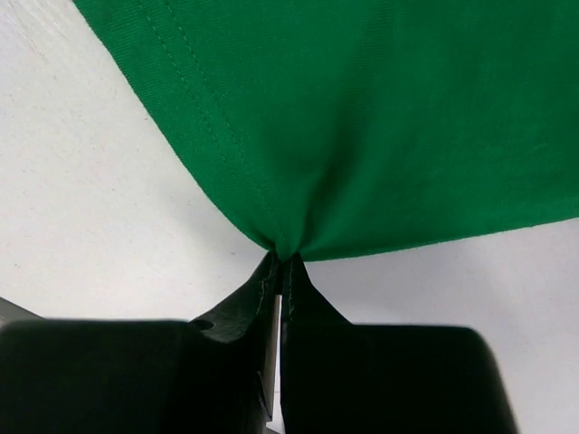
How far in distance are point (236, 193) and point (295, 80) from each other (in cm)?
4.5

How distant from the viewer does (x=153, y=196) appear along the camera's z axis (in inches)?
5.06

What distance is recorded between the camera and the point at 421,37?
9.6 centimetres

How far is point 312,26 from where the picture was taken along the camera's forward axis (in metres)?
0.094

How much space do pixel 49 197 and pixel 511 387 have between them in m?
0.277

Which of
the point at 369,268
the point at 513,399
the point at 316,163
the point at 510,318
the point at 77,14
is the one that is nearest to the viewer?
the point at 77,14

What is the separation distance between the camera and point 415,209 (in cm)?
13.4

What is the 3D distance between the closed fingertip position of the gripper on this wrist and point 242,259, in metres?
0.017

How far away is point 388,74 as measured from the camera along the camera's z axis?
10.3cm

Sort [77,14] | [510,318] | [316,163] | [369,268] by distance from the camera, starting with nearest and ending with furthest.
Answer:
[77,14] → [316,163] → [369,268] → [510,318]

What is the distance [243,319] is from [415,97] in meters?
0.081

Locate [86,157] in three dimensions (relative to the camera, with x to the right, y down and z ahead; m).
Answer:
(-0.071, -0.019, 0.118)

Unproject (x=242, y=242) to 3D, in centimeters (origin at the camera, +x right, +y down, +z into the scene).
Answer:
(-2.2, 1.1, 14.4)

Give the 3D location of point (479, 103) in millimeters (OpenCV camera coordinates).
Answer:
(56, -35, 109)

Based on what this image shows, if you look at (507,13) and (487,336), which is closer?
(507,13)

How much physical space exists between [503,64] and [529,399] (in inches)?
9.47

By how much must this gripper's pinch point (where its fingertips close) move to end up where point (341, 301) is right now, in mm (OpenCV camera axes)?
(27, 23, 20)

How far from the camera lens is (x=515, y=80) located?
0.104 metres

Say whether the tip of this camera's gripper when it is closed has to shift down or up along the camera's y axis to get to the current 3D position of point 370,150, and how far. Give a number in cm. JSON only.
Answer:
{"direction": "up", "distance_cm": 4.0}

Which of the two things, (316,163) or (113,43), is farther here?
(316,163)

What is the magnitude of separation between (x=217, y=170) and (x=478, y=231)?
103mm

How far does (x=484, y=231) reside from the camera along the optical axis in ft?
0.461

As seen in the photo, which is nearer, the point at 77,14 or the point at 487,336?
the point at 77,14

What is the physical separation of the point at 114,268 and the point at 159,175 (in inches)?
2.26

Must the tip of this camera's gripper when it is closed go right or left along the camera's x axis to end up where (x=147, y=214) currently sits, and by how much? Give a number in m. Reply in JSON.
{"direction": "left", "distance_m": 0.051}

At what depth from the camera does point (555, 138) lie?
11.5cm

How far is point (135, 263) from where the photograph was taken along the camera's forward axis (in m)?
0.151
